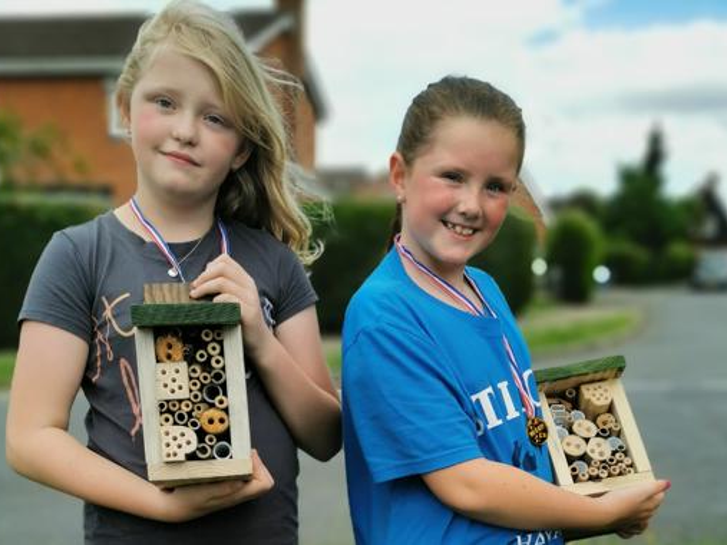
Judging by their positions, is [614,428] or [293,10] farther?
[293,10]

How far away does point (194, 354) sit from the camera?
164 cm

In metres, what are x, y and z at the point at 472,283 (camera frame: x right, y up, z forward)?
(0.23, -0.02, 2.02)

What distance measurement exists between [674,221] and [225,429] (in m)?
58.2

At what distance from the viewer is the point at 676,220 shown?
5687 centimetres

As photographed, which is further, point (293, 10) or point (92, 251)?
point (293, 10)

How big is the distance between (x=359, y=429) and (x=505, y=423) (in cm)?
28

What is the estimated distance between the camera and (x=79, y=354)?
174cm

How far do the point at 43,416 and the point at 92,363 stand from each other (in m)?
0.13

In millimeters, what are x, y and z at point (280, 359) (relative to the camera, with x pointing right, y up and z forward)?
(-163, -170, 1835)

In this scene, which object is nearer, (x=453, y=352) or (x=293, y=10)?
(x=453, y=352)

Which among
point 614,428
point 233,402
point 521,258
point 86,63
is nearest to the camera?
point 233,402

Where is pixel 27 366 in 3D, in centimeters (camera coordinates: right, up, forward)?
(-62, -17, 171)

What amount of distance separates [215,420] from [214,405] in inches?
1.5

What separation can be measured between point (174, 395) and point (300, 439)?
42 centimetres

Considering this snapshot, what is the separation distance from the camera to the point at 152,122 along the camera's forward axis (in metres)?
1.79

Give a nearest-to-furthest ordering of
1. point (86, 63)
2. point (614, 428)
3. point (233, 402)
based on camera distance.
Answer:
point (233, 402) → point (614, 428) → point (86, 63)

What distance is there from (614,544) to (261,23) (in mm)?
22015

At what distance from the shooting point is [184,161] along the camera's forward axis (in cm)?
181

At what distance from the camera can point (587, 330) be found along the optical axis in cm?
1679

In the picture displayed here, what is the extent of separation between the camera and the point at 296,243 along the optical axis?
7.05ft

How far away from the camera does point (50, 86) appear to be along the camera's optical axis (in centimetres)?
2334

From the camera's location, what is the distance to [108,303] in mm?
1770
